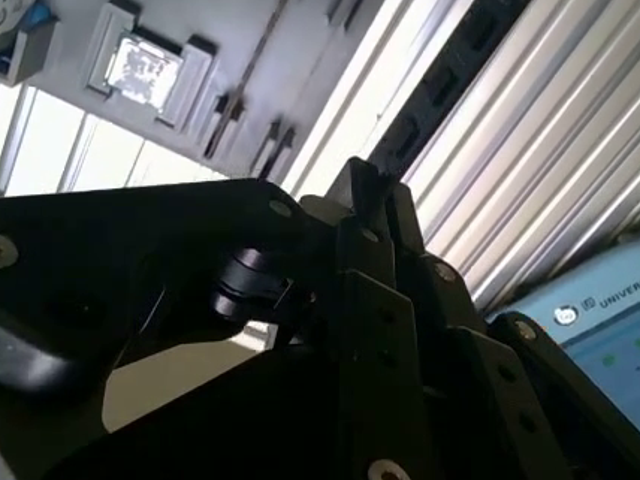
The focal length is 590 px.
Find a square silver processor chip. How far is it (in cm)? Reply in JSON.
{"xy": [144, 69], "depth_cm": 34.1}
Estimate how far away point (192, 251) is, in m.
0.093
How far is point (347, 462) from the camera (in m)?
0.062
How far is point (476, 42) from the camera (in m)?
0.137
